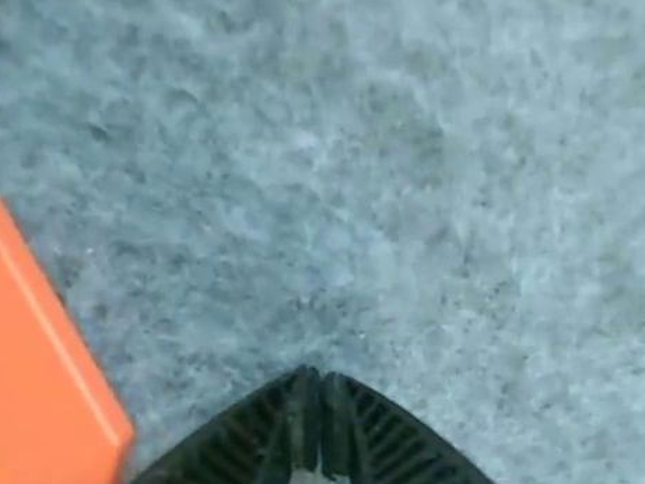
[request] Between pixel <273, 93> and the tabletop at pixel <525, 141>, what's the distance (centimetres)?
[reply] Measured point to point, pixel <273, 93> and the tabletop at pixel <525, 141> are 5.5 cm apart.
[request] What margin of depth does pixel <491, 307> have over pixel <396, 474> (centimetres)?
[reply] Along the optical axis, pixel <491, 307> is offset behind pixel <396, 474> by 4.5 cm.
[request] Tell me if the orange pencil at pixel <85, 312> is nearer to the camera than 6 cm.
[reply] I don't see any orange pencil in this image.
